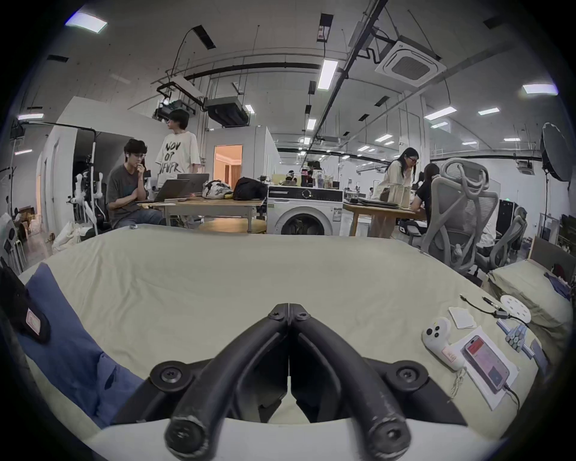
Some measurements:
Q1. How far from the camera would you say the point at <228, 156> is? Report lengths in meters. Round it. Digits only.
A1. 5.82

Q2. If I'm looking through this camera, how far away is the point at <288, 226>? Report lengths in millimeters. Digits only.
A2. 1334

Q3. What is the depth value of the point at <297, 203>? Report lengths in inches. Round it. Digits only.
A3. 50

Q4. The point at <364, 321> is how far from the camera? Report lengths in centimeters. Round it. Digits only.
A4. 32

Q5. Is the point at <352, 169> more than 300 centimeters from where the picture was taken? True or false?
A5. True.

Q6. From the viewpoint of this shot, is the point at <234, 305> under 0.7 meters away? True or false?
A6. True.

